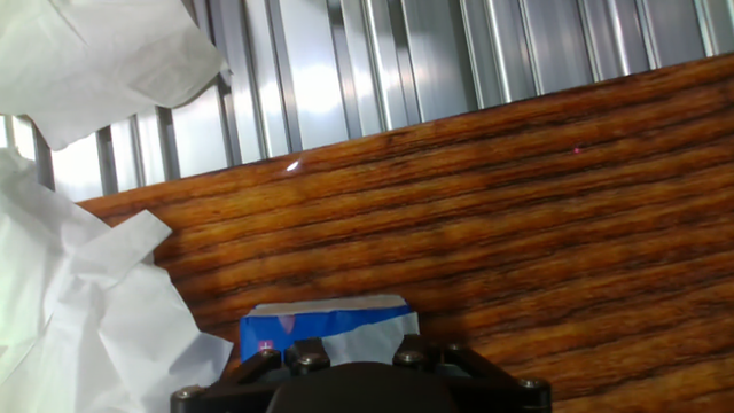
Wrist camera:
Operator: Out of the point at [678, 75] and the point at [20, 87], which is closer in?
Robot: The point at [20, 87]
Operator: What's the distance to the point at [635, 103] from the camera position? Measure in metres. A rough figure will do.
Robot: 0.34 m
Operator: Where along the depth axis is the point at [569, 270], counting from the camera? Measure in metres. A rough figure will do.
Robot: 0.33 m
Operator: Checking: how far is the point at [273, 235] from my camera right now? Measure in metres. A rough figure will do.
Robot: 0.33 m
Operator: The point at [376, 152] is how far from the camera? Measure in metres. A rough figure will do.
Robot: 0.33 m
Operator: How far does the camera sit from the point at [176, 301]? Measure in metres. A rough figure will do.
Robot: 0.30 m
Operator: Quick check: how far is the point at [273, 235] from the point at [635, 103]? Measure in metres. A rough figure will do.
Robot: 0.25 m
